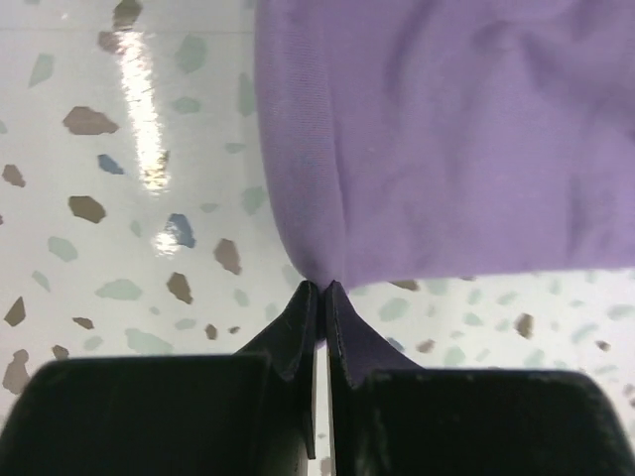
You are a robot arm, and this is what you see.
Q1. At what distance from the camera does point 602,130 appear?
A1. 0.194 m

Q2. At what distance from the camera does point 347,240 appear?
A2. 0.195 m

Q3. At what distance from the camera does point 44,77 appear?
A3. 0.155 m

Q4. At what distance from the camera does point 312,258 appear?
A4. 0.176 m

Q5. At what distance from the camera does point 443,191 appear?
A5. 0.196 m

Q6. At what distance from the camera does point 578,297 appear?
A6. 0.243 m

